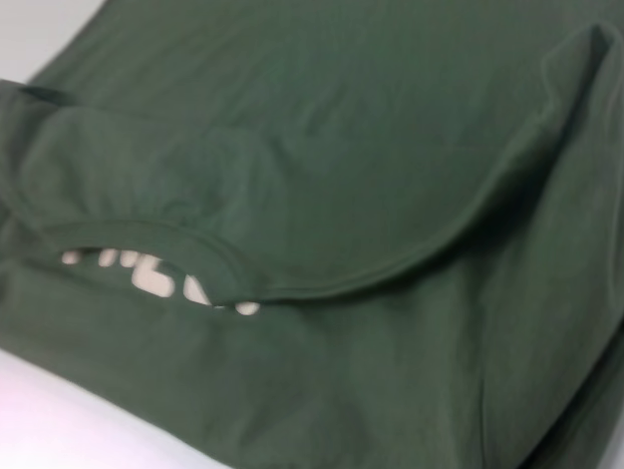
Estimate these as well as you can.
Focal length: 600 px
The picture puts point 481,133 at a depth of 32.0 cm.
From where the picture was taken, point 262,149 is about 38.1 cm away.
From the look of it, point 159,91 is 47.6 cm from the camera.
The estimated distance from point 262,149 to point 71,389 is 17.9 cm.
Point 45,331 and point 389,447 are 23.0 cm apart.
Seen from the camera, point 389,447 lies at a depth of 25.7 cm.
